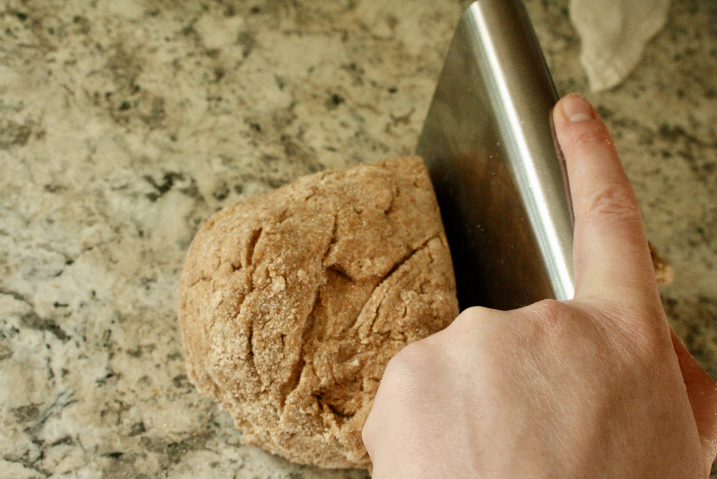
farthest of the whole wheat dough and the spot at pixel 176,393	the spot at pixel 176,393
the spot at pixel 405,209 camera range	0.316 meters
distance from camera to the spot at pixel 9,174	0.392 meters
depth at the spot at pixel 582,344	0.234 meters
